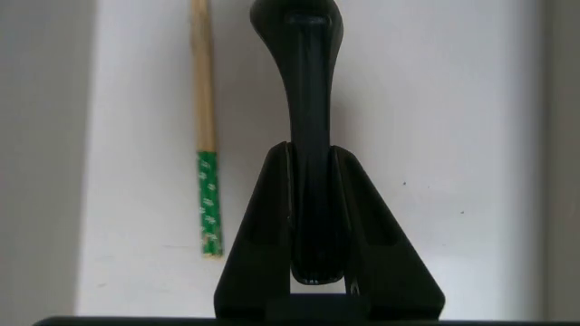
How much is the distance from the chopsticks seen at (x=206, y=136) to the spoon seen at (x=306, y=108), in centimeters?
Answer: The distance is about 10.9 cm.
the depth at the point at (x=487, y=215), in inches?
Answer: Estimated at 8.2 in.
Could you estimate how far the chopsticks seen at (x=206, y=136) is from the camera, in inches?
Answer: The chopsticks seen at (x=206, y=136) sits about 8.5 in away.
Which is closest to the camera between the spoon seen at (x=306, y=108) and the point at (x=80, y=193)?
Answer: The spoon seen at (x=306, y=108) sits closer.
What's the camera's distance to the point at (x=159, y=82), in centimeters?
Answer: Roughly 22.1 cm.
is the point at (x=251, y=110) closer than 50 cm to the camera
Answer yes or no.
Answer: yes
